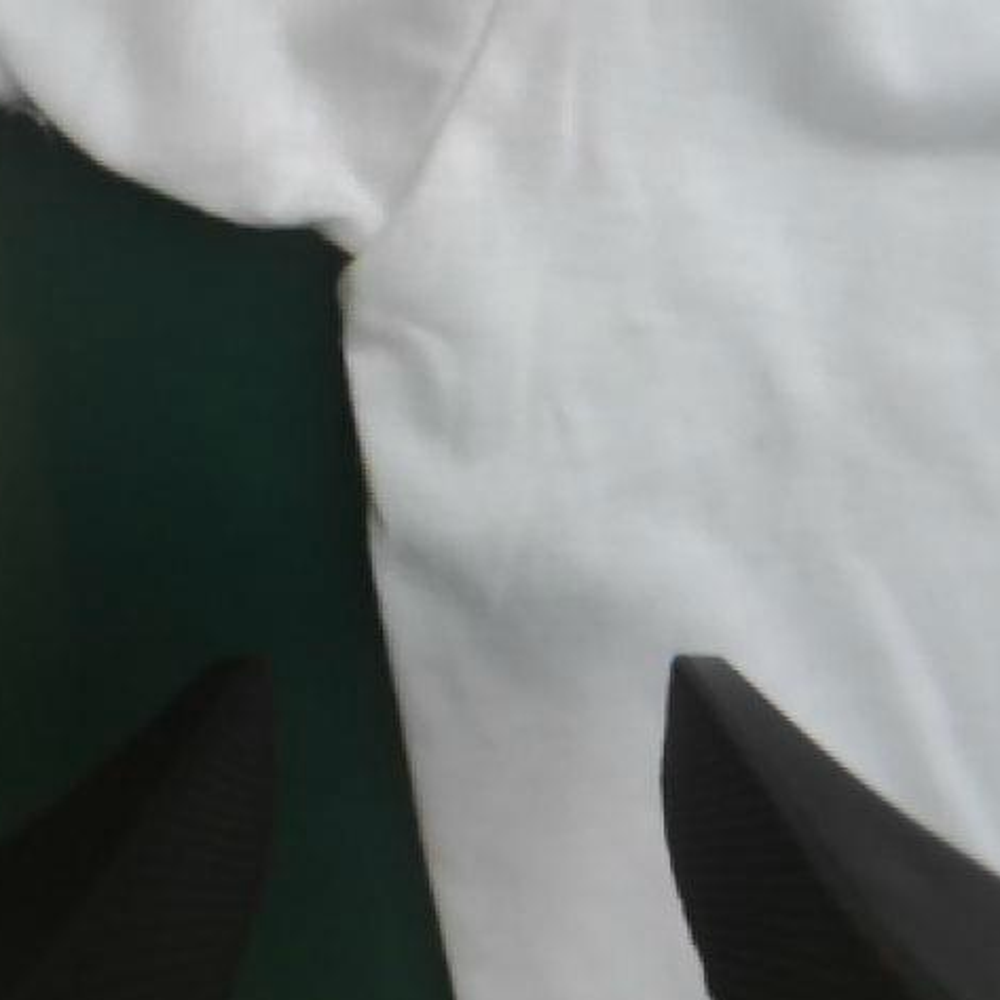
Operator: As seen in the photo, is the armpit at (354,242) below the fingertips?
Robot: no
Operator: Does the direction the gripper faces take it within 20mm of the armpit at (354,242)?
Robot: no
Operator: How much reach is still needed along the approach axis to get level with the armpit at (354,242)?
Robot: approximately 29mm
